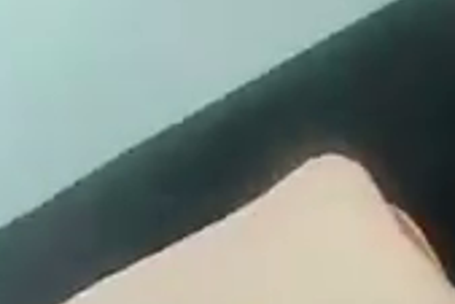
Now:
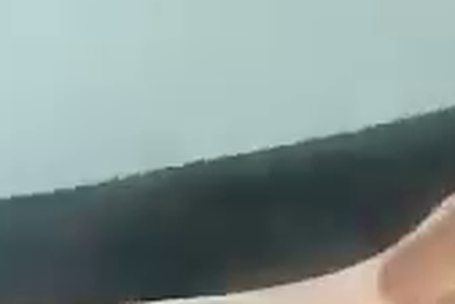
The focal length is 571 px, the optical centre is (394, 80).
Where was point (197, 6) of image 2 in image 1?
[102, 11]
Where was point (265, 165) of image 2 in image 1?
[195, 131]
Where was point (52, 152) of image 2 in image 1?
[26, 173]
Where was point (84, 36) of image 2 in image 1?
[19, 66]
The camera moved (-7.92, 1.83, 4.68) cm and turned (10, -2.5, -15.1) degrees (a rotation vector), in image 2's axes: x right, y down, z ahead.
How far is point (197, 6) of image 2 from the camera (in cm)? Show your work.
In image 1: (102, 11)
Lens distortion: too large to triangulate
Depth by eye ≈ 51.5 cm
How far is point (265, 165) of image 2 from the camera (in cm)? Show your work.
In image 1: (195, 131)
Lens distortion: too large to triangulate
Depth by eye ≈ 49.4 cm
